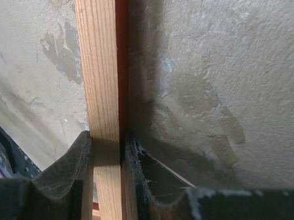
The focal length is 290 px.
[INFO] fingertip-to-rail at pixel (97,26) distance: 6.8 cm.
